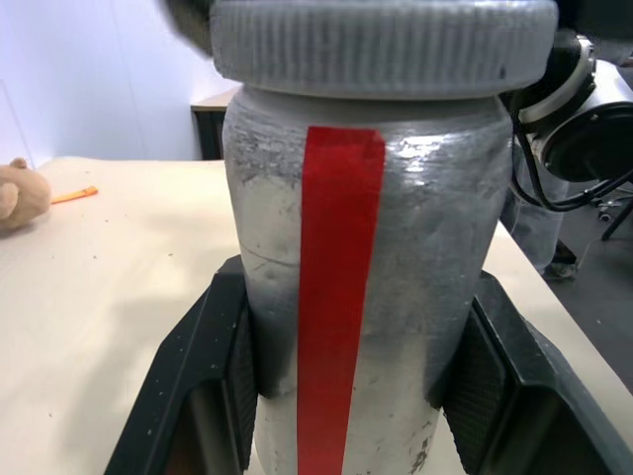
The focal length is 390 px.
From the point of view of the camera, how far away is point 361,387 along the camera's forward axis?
6.7cm

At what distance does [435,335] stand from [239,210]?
3.8cm

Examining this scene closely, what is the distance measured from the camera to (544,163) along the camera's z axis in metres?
0.28

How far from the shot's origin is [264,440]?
0.09 metres

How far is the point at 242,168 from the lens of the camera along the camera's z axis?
59mm

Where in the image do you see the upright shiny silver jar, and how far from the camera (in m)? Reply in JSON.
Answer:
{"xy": [356, 297], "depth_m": 0.058}

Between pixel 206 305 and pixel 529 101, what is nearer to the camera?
pixel 206 305

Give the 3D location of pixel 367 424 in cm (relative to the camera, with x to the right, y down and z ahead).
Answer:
(1.0, 3.4, 7.2)

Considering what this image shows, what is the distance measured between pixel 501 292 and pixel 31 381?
0.35 meters

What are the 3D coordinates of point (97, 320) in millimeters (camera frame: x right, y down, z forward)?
(-197, 73, 355)

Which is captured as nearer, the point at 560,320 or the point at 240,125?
the point at 240,125

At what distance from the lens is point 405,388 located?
68 millimetres

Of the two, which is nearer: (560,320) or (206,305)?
(206,305)

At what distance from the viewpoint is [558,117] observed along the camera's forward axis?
256mm

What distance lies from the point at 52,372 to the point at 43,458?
7.9 cm

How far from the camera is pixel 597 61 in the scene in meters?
0.26

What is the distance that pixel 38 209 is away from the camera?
535 millimetres

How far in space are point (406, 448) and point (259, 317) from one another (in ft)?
0.14
